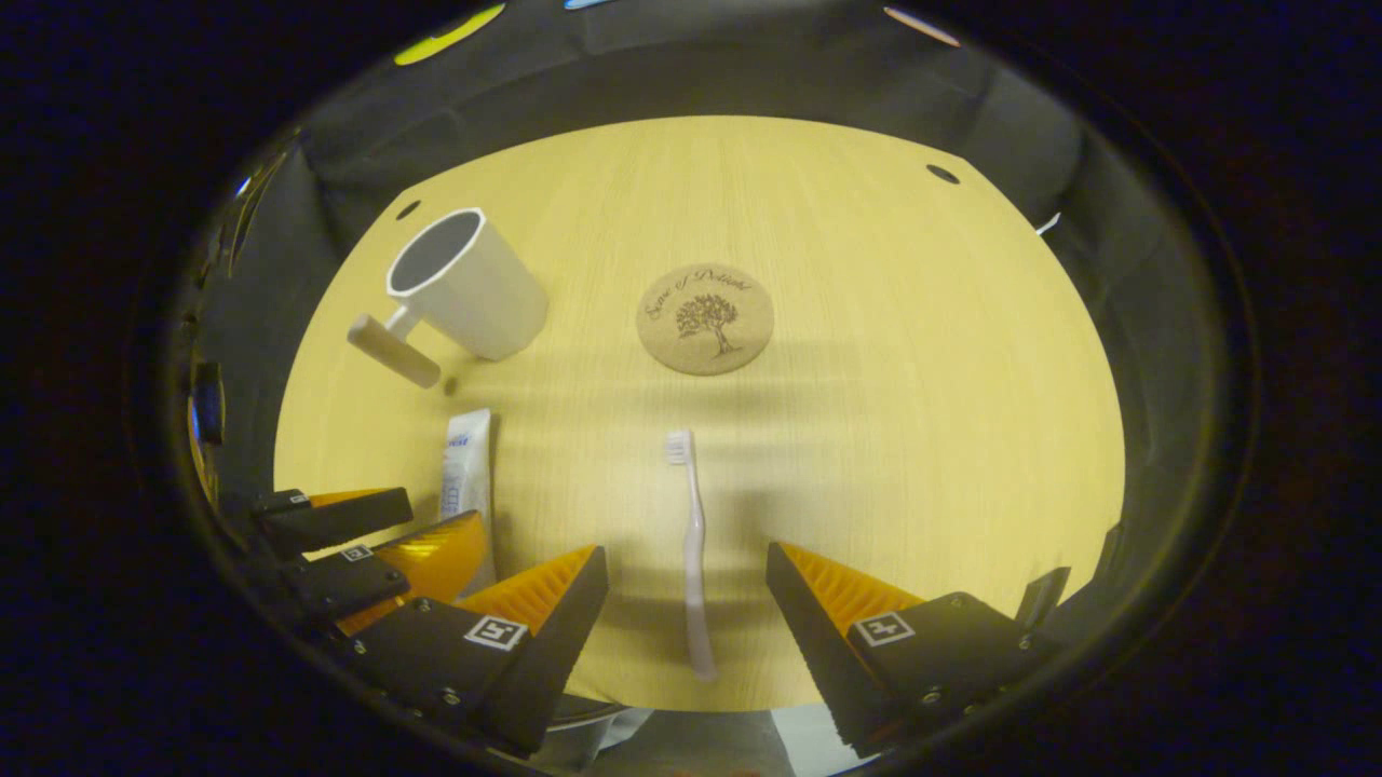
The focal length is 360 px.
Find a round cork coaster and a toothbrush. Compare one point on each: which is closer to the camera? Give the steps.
Round cork coaster: pixel (703, 319), depth ≈ 23.5 cm
Toothbrush: pixel (678, 438), depth ≈ 20.8 cm
Comparison: 20.8 < 23.5
Closer to the camera: toothbrush
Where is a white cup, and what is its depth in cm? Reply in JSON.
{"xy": [462, 287], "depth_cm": 16.2}
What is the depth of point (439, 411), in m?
0.246
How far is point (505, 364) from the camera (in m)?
0.248
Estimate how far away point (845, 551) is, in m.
0.173
